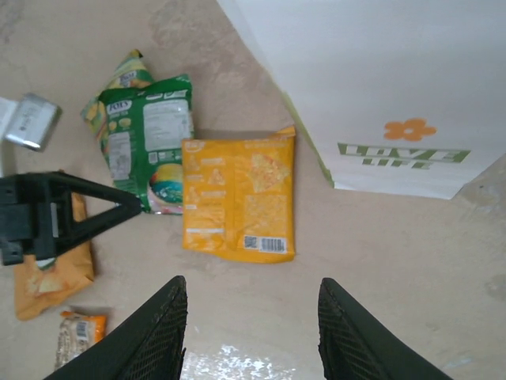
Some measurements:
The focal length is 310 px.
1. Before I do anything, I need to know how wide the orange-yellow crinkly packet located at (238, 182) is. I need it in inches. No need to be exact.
Around 5 in
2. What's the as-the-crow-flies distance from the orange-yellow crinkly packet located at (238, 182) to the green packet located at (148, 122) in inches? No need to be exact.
Around 5 in
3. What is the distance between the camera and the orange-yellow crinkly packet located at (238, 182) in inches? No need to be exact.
Around 14 in
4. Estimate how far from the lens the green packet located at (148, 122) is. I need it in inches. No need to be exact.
Around 15 in
